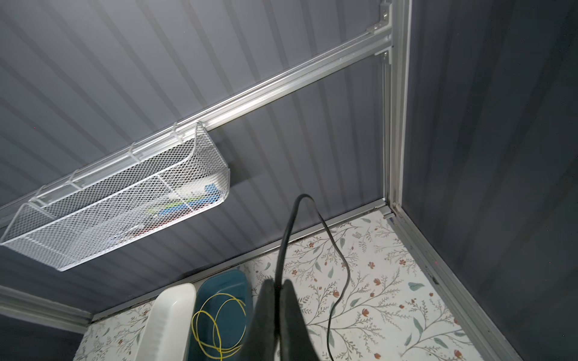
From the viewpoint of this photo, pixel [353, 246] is 58.4cm away.
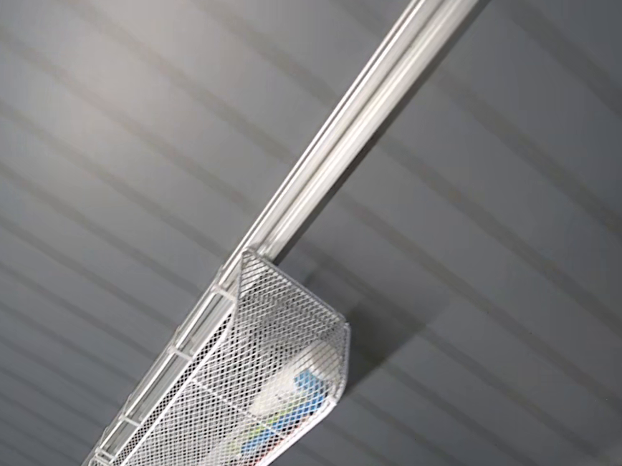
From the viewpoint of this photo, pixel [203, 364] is 36.5cm away.
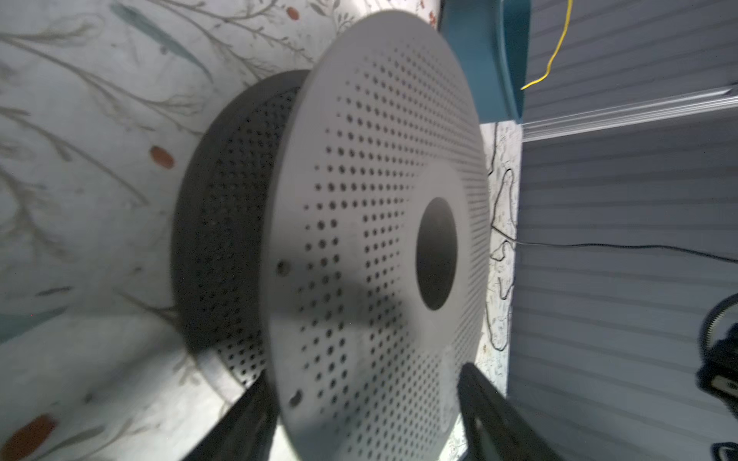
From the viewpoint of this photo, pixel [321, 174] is 6.8cm away.
